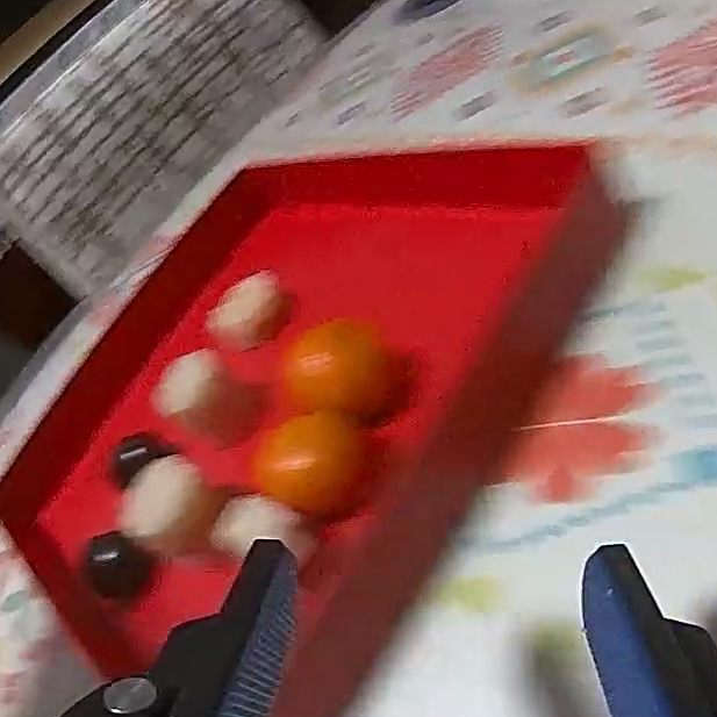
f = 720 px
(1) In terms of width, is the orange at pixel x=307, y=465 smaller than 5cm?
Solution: Yes.
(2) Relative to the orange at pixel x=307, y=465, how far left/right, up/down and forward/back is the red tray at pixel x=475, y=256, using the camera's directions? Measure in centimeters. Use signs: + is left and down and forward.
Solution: [-5, -7, +6]
